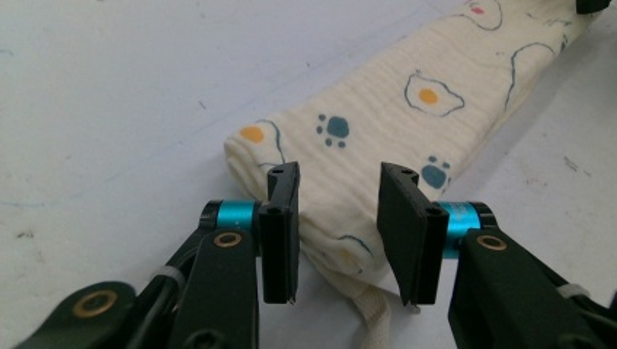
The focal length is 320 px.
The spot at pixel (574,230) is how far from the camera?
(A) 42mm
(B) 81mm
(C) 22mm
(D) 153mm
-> D
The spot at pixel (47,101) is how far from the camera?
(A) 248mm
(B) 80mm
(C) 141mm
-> C
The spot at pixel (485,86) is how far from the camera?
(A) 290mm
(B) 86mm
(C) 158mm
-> C
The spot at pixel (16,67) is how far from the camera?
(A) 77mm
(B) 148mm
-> B
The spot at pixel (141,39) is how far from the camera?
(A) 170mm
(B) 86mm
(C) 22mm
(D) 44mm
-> A
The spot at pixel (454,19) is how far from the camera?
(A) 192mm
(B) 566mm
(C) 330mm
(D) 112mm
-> A
